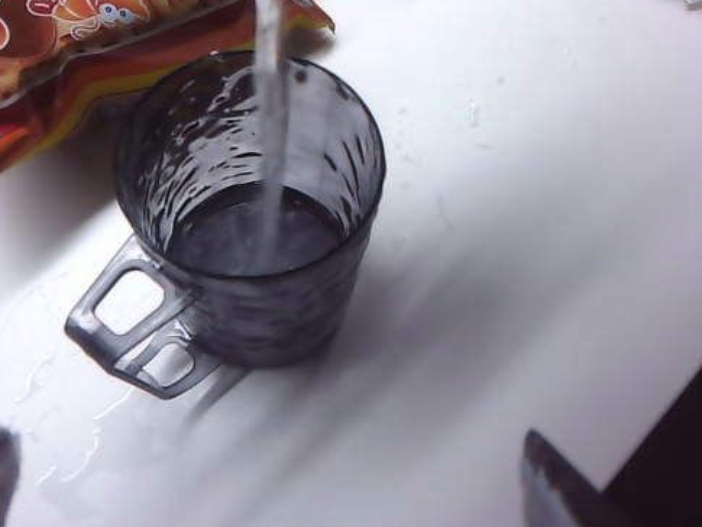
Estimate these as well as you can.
Q1. In the end effector's frame, what displacement reaches the snack bag @ (68, 5)? Tell me briefly.
A1. 0.089 m left, 0.021 m up and 0.186 m forward, relative to the hand.

